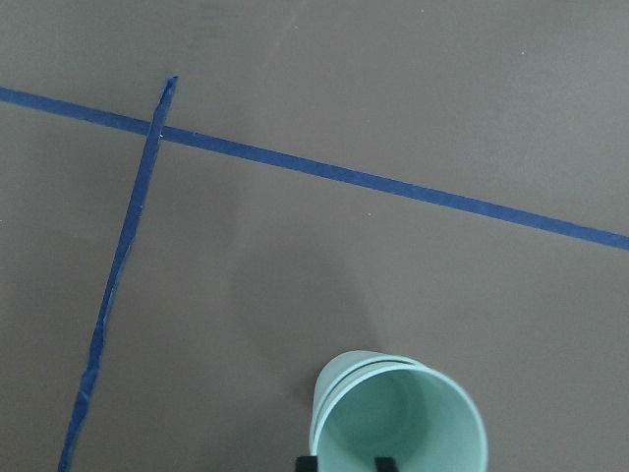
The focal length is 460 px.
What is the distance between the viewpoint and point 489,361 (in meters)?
0.309

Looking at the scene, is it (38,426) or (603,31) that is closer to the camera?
(38,426)

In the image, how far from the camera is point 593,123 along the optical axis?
32.4 cm

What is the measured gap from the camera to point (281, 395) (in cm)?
30.2

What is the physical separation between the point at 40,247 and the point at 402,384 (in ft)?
0.838

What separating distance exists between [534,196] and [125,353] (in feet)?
0.975

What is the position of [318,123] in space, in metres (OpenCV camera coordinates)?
(0.003, -0.079, 0.316)

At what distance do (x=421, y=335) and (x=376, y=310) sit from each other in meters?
0.035

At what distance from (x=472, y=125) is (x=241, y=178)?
16.5 cm

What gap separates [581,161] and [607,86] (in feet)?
0.197

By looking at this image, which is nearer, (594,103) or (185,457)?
(185,457)

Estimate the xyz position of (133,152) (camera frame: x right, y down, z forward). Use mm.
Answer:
(-123, -58, 309)

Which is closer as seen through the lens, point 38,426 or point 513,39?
point 38,426

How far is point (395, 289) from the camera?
0.310 m

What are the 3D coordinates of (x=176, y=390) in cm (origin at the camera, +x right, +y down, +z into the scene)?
(-9.0, 10.0, 29.9)

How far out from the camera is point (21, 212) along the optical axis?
0.994 feet

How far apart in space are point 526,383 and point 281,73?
271 millimetres

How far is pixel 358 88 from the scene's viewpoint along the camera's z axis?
0.319 m

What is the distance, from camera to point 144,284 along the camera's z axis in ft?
0.994

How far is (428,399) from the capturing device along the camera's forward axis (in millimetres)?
284

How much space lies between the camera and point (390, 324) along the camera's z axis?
30.8 centimetres
